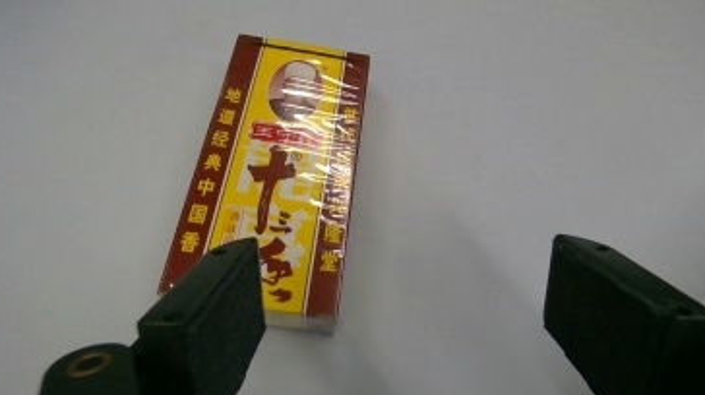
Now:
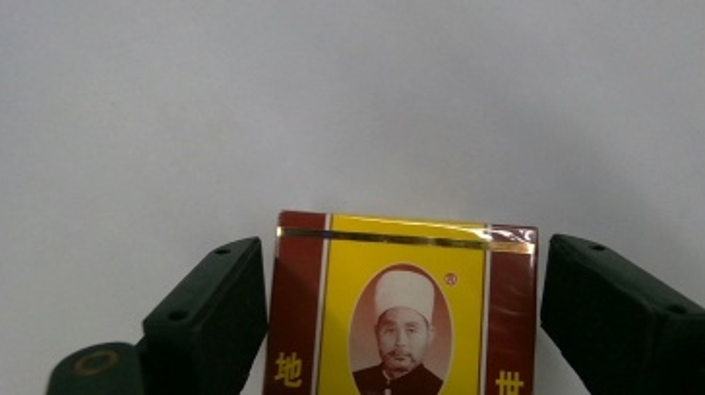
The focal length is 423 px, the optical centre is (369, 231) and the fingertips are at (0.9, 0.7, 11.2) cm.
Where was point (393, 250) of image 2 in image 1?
[296, 54]
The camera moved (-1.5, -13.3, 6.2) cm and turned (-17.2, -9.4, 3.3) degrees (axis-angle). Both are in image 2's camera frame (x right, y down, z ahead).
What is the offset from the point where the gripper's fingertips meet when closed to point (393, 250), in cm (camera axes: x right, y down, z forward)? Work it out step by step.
Match in image 1: (296, 54)
Lens distortion: small
With the camera's turn undone = (296, 54) rotated by (17.2, 9.4, -3.3) degrees = (343, -114)
Disparity in y = -114 - 250 = -364 px
Pixels from centre = -114 - 231 = -345 px
Depth = (focal length × move down - pixels from centre × move ahead) / disparity = (423 × (-13.3) - (-345) × 6.2) / (-364) = (-5625.9 - (-2139)) / (-364) = -3486.9 / (-364) = 9.6 cm
Right of the camera = (x - centre x) × depth / focal length = (393 - 369) × 9.6 / 423 = 0.5 cm
Down from the camera = (y - centre y) × depth / focal length = (250 - 231) × 9.6 / 423 = 0.4 cm
Offset = (right, down, depth) - fingertips = (0.5, 0.4, 9.6) - (0.9, 0.7, 11.2) = (-0.4, -0.3, -1.6) cm
Would closing now pinch that exact spot? yes
